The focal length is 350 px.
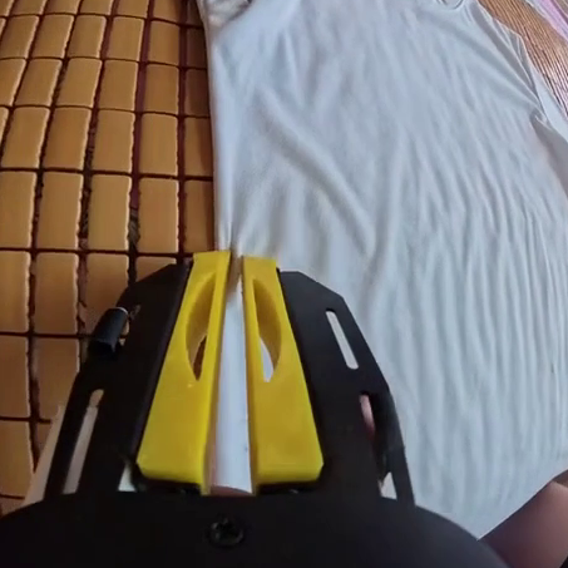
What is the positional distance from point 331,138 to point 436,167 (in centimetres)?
10.7

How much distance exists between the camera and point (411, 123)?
10.84 inches

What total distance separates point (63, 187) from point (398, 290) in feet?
0.716

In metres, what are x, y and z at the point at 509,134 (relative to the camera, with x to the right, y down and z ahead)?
(0.272, -0.167, 0.351)

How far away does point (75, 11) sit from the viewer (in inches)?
6.57

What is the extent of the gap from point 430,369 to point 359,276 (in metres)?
0.091

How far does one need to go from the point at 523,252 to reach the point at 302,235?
0.833ft

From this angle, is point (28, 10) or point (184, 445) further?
point (28, 10)

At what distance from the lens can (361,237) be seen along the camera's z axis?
23.3cm

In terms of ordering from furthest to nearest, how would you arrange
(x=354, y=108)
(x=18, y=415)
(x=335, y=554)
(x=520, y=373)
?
(x=520, y=373)
(x=354, y=108)
(x=18, y=415)
(x=335, y=554)

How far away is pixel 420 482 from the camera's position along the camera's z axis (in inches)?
9.15

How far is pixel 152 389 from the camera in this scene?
0.073 m

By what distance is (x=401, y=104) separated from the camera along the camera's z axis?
0.901 ft

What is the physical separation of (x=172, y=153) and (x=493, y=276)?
281 millimetres

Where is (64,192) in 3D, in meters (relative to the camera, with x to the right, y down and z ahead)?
(-0.113, -0.047, 0.156)

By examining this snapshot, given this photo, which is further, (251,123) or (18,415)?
(251,123)

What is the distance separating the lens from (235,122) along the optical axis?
0.668 ft

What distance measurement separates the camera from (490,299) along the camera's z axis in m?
0.285

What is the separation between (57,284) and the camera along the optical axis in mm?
152

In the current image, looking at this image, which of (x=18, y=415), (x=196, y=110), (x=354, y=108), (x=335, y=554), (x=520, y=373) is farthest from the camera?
(x=520, y=373)

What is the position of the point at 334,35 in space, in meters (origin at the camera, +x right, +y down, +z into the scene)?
(0.049, -0.210, 0.257)

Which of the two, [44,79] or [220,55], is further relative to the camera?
[220,55]

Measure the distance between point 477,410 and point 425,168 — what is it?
7.97 inches
